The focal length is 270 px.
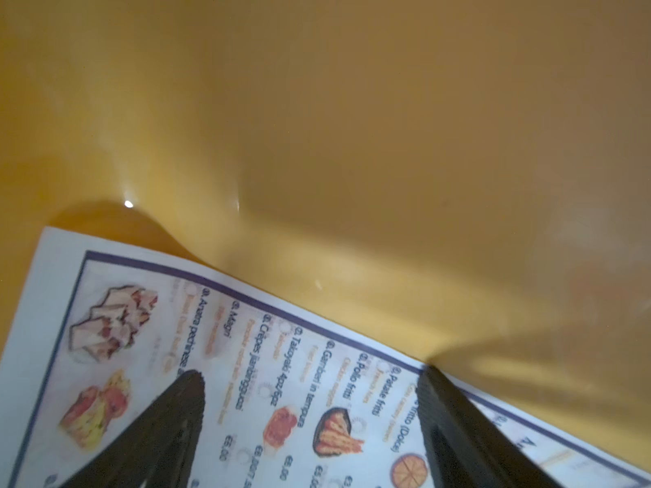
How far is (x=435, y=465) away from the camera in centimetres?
8.6

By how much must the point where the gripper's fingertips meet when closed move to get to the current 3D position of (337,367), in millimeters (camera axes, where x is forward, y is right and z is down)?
(3, 9, -7)

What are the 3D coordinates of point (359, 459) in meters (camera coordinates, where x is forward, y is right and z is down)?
(0.112, 0.013, 0.080)

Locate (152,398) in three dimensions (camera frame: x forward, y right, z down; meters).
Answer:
(0.097, -0.063, 0.052)

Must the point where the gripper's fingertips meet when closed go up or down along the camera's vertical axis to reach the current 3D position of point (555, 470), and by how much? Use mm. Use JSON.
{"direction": "down", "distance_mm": 28}

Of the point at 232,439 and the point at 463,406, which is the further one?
the point at 232,439

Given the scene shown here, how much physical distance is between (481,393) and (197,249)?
0.109 m

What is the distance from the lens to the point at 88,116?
7.5 cm

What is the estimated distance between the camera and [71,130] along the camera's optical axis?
0.244ft

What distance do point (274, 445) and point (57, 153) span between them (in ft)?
0.390

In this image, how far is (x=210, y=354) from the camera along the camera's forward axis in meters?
0.098

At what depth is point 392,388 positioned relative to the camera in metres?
0.102

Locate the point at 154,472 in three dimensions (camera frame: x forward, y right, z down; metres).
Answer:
(0.078, -0.050, 0.062)

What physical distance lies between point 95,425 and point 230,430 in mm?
48

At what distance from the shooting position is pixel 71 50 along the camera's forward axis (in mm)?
67

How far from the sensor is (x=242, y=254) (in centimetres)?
9.2

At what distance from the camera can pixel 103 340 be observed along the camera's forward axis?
9.0 centimetres

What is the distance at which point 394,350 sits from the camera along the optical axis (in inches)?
3.82

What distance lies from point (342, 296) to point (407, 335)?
25mm

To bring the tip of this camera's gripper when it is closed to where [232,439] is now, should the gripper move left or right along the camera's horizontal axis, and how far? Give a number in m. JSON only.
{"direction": "left", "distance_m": 0.031}

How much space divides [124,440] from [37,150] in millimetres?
78

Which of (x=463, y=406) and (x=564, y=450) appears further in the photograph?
(x=564, y=450)

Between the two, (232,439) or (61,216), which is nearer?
(61,216)

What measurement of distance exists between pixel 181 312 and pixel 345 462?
8.5 centimetres

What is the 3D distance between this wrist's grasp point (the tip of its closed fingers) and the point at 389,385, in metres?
0.029
